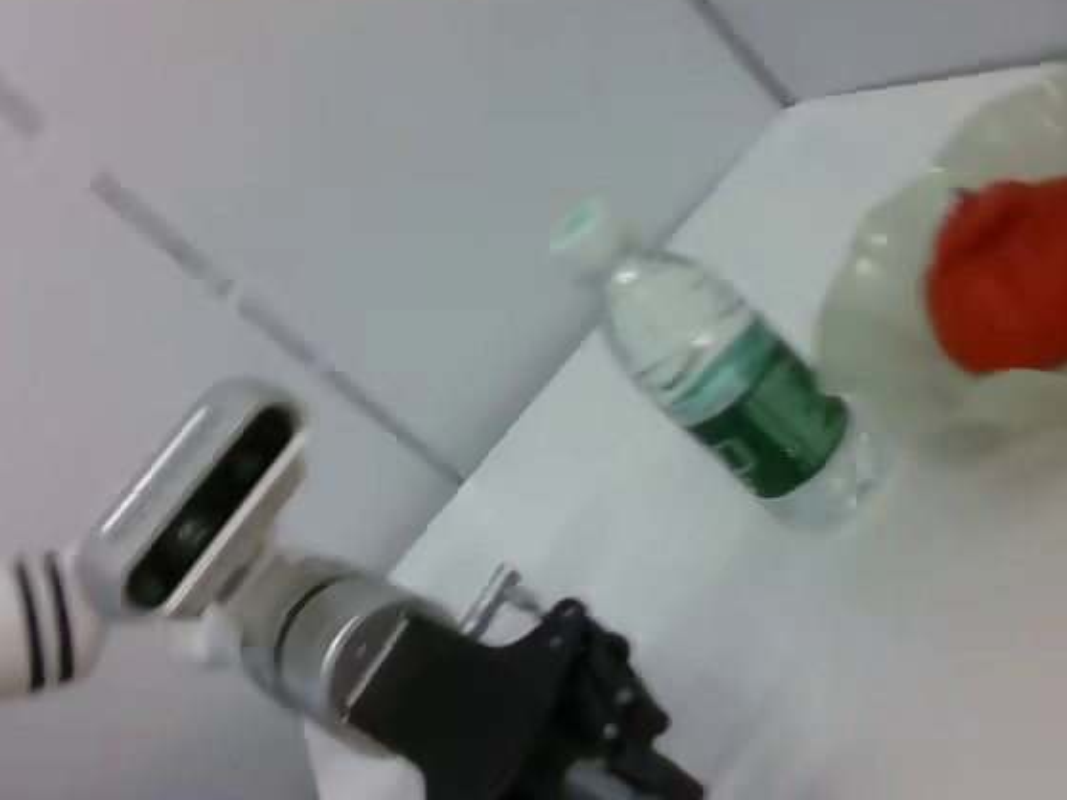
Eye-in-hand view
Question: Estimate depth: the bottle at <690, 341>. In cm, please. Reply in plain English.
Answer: The bottle at <690, 341> has a depth from the camera of 47.7 centimeters.

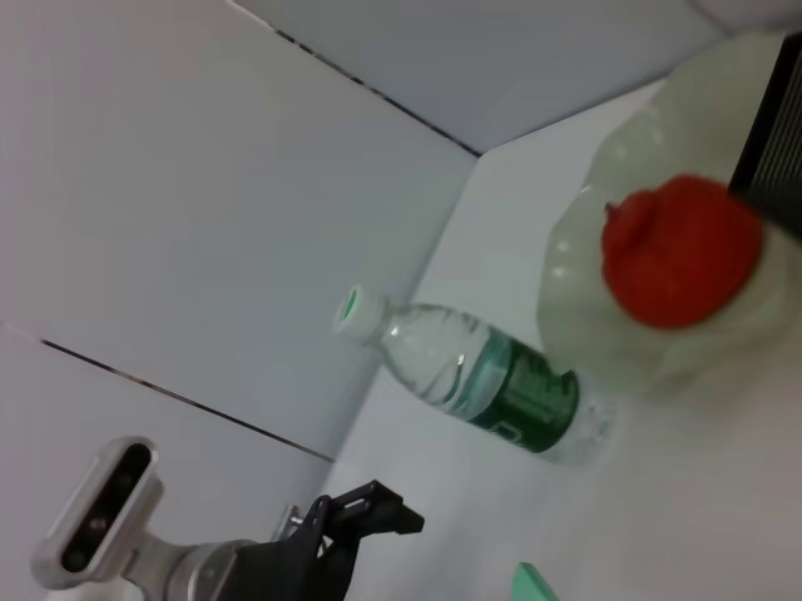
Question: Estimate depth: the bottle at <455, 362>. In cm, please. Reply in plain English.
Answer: The bottle at <455, 362> has a depth from the camera of 43.2 centimeters.

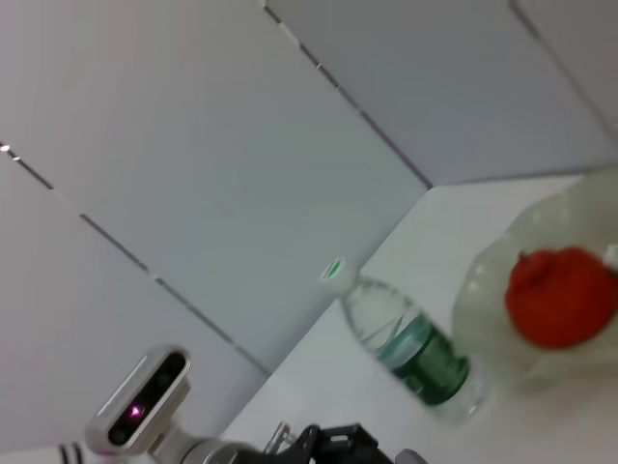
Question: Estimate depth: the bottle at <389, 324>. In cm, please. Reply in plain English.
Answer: The bottle at <389, 324> has a depth from the camera of 49.1 centimeters.

